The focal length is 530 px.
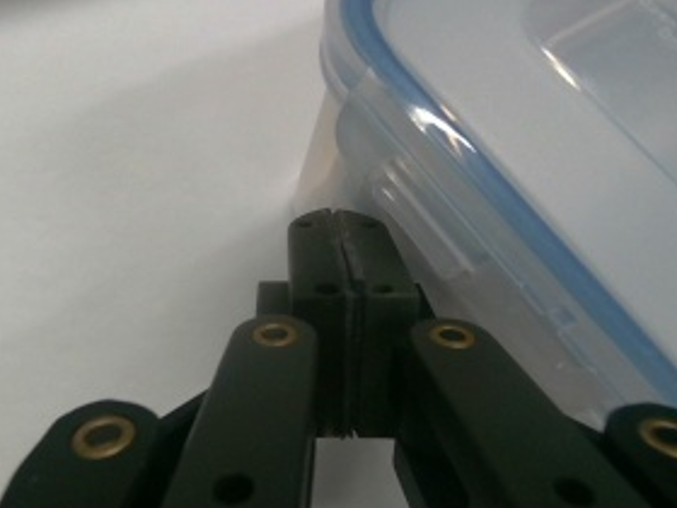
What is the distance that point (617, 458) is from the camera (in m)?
0.06

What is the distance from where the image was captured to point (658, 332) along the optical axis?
0.15m

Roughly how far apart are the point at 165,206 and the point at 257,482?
0.09m

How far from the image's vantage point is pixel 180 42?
0.15m

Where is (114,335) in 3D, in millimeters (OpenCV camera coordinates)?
(-51, 18, 114)

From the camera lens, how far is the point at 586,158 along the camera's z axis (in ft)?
0.58

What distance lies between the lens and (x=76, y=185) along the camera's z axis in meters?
0.13

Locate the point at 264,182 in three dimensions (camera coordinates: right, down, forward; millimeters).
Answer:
(-20, -19, 140)

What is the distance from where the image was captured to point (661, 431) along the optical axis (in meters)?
0.06

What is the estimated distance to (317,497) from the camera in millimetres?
112

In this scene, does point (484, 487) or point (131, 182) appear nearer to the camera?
point (484, 487)

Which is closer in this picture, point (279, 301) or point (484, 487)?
point (484, 487)

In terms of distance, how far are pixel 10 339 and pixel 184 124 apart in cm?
7.0

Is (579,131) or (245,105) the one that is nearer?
(245,105)

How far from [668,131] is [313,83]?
0.13m

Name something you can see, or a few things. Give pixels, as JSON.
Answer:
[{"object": "side latch", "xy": [414, 197]}]

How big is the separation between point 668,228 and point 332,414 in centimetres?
14.0

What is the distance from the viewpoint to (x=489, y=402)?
65 mm
